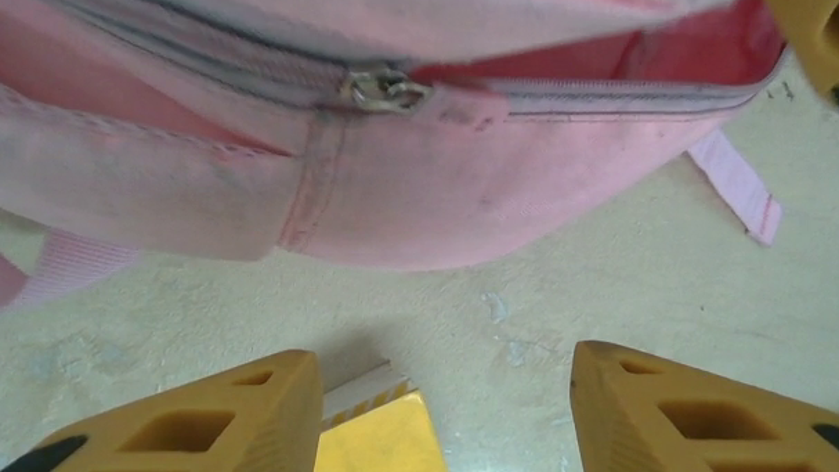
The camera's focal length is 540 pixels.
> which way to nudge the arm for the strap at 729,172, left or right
Going by the photo, right.
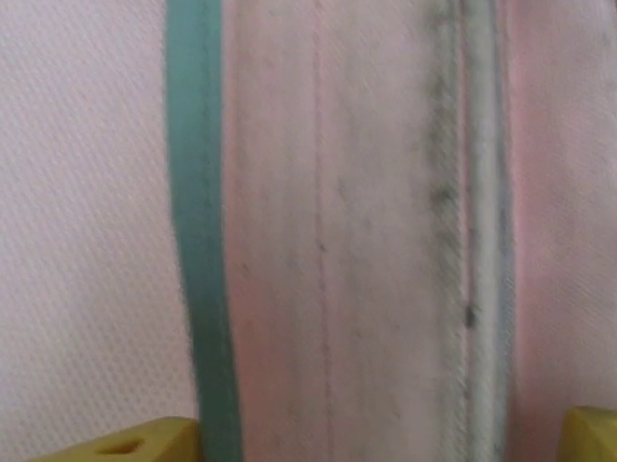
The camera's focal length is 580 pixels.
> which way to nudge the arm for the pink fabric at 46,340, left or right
Going by the photo, left.
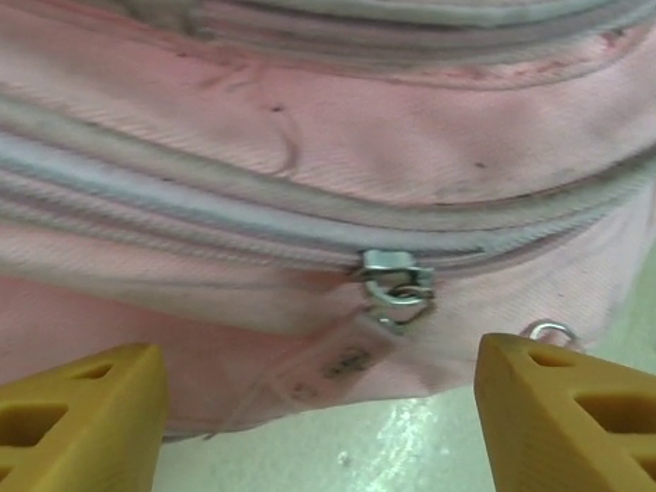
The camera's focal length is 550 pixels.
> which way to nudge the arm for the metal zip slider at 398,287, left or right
Going by the photo, right.
